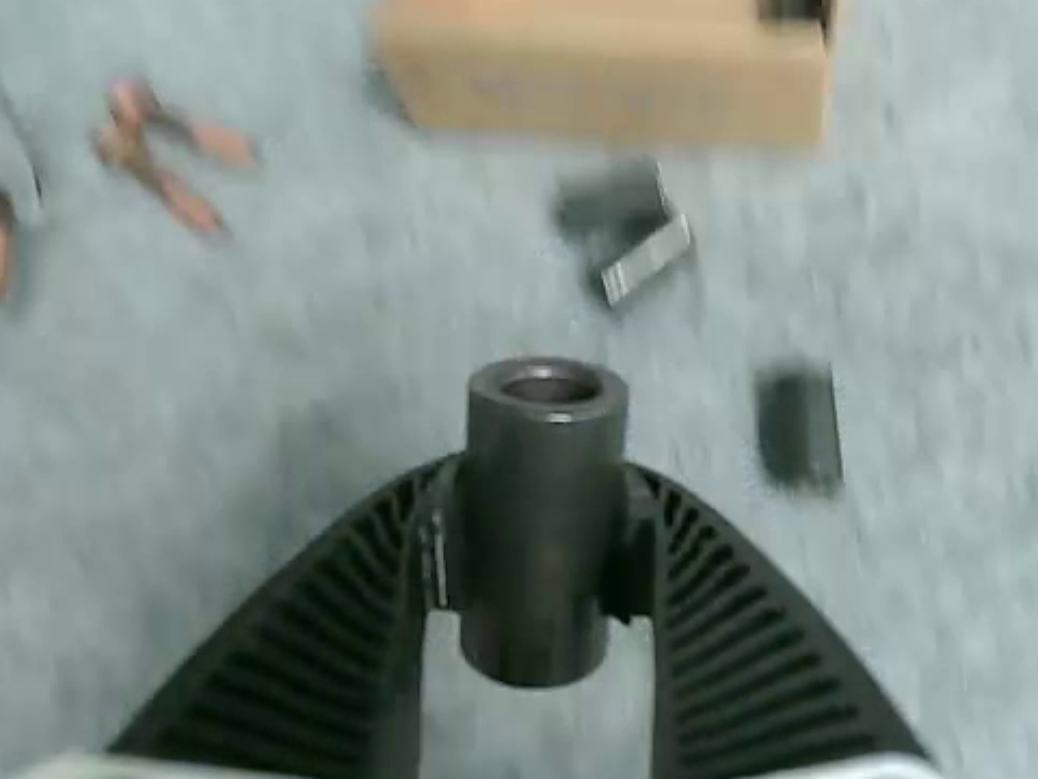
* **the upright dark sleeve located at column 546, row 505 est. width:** 0.020 m
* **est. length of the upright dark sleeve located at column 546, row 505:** 0.040 m
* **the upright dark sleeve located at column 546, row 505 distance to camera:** 0.112 m
